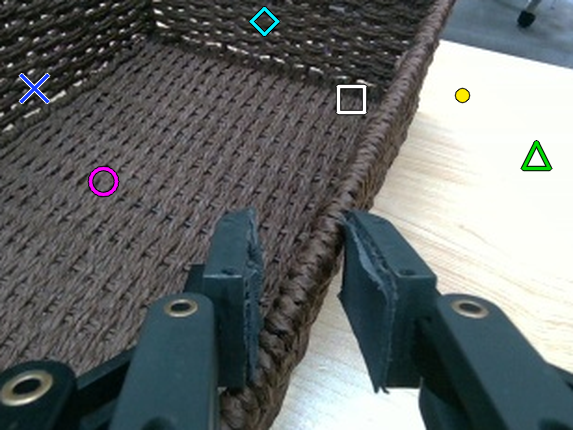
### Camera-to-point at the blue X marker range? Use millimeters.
280 mm

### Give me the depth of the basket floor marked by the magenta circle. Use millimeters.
255 mm

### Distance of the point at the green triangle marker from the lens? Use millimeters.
312 mm

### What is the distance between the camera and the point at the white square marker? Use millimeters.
313 mm

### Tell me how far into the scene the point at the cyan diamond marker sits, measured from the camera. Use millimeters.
319 mm

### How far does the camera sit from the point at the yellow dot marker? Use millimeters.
356 mm

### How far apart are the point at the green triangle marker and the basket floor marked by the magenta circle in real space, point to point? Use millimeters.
312 mm

